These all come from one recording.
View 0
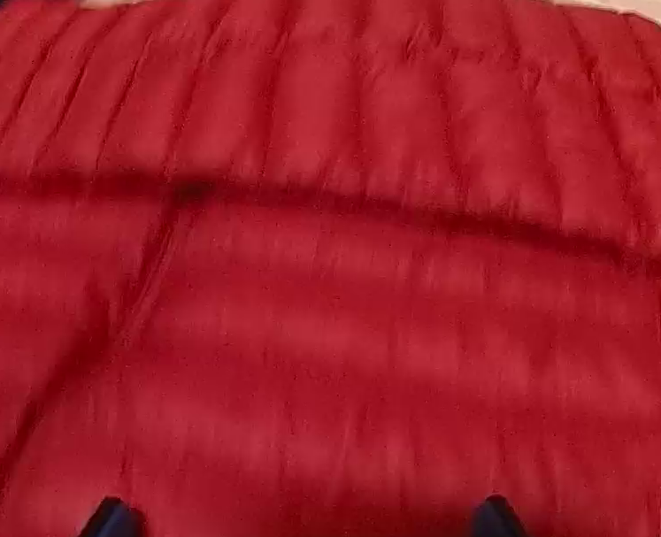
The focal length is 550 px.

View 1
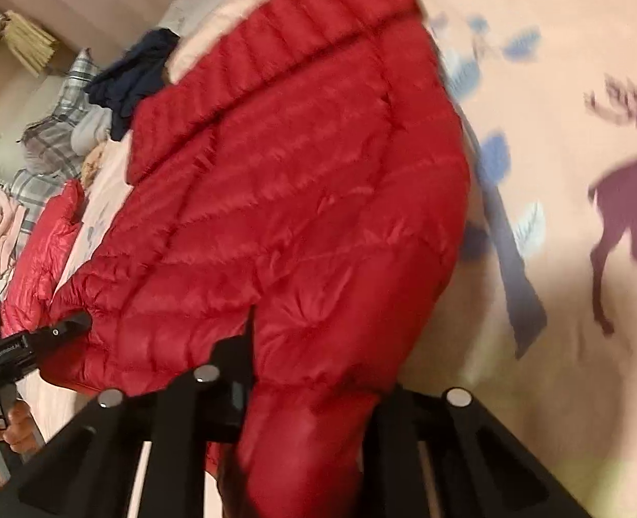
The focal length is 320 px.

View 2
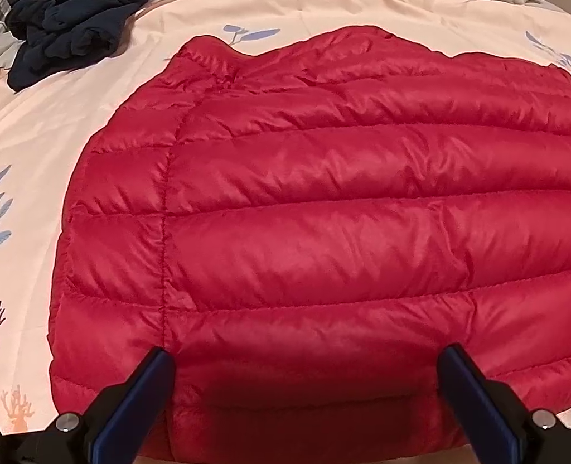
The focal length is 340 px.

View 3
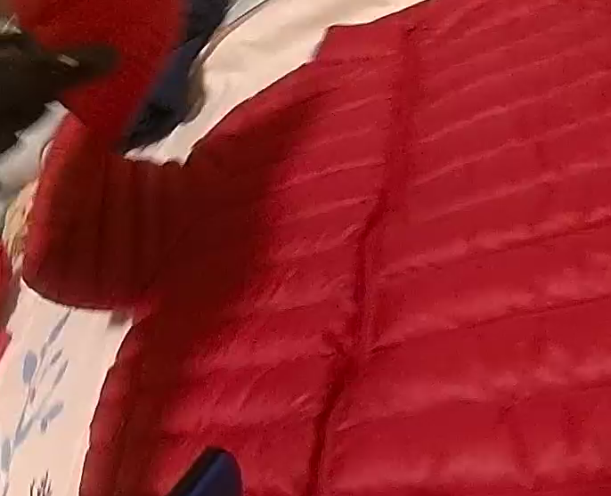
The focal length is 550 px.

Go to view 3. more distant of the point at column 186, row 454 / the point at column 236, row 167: point at column 236, row 167
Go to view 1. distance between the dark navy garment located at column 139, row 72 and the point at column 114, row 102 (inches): 4.7
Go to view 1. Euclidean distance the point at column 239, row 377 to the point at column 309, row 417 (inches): 1.0
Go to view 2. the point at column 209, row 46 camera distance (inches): 9.0
